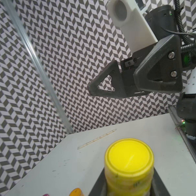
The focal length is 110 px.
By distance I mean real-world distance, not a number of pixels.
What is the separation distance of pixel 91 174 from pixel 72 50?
62.3 centimetres

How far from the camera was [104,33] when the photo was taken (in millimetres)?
631

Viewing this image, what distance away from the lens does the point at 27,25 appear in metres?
0.764

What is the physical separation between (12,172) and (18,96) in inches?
13.06

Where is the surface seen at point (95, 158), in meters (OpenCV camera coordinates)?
(-0.008, 0.237, 0.458)

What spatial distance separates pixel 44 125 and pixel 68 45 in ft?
1.552

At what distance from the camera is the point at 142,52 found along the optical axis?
166 mm

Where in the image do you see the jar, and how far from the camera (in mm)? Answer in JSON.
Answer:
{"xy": [129, 171], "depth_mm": 54}

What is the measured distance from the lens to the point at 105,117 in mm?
764

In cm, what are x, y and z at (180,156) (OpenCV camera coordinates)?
(25.4, 16.9, 28.2)

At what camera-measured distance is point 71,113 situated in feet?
2.773

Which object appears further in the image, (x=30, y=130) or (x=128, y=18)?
(x=30, y=130)

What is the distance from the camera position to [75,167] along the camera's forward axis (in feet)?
1.508

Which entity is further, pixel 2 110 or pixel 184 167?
pixel 2 110

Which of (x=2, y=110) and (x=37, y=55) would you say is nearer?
(x=2, y=110)

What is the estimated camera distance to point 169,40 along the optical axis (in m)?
0.117

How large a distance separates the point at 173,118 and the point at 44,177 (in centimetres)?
62.5

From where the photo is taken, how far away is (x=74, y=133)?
2.678ft
